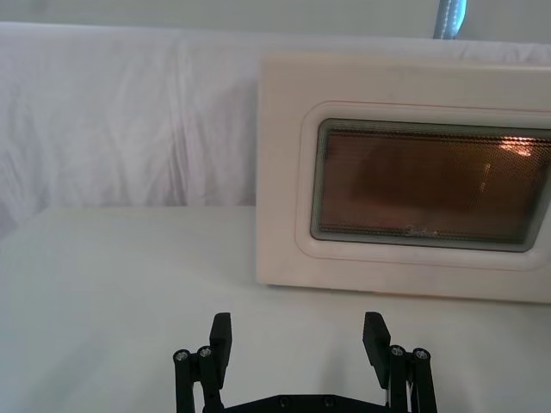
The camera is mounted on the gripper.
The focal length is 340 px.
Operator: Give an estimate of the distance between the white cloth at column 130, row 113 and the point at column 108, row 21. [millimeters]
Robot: 330 millimetres
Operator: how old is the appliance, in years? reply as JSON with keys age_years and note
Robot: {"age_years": null, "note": "can't tell its age from a photo"}
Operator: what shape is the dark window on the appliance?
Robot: rectangle with rounded corners
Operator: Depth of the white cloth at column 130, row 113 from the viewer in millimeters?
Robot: 613 millimetres
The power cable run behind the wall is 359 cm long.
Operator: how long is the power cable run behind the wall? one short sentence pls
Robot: The power cable run behind the wall is 359 cm long.
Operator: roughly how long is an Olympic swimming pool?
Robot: 50 metres
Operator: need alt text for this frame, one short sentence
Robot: A black gripper faces a pale microwave-like appliance on a white table.
